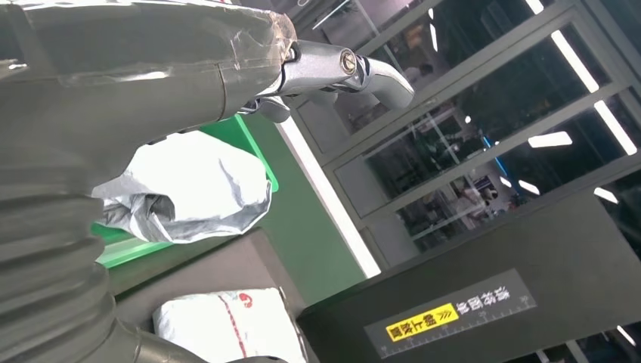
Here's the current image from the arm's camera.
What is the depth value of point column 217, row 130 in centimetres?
48.9 cm.

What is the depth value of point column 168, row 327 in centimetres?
30.0 cm.

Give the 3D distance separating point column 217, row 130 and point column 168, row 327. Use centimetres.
28.5 cm.

